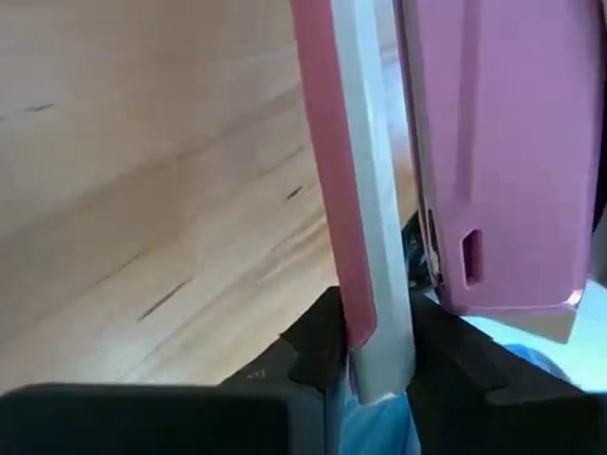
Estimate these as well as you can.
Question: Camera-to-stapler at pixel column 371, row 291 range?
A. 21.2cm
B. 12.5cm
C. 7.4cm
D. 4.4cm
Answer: C. 7.4cm

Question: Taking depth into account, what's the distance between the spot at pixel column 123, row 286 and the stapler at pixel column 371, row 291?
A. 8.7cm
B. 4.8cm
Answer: B. 4.8cm

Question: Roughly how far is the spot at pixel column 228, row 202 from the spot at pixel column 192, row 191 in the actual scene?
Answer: 1.1cm.

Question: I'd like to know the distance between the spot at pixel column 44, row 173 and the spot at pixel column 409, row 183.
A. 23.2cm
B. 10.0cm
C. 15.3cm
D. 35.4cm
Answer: C. 15.3cm

